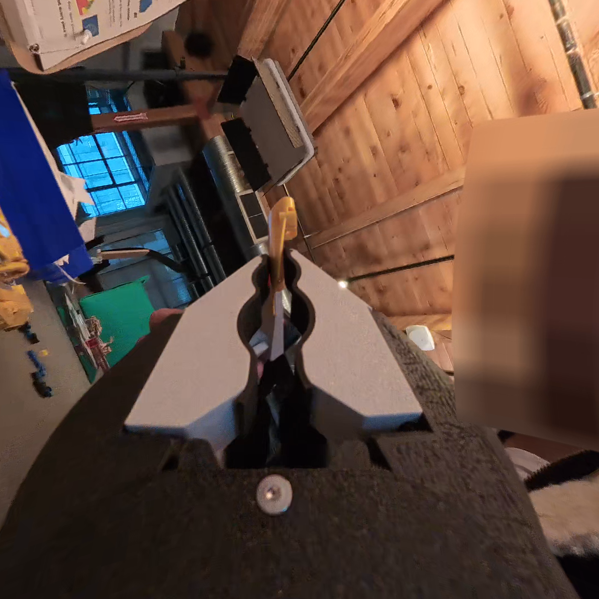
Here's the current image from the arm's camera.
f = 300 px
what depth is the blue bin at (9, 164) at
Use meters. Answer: Maybe 0.402 m.
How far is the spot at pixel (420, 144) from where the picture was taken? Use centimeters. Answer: Its depth is about 263.5 cm.
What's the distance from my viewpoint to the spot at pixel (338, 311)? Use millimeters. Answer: Maybe 98 mm.
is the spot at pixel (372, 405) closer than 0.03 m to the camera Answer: No.
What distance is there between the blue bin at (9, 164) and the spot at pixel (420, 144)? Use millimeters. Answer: Looks like 2911 mm.
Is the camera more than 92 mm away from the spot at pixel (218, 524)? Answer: No.
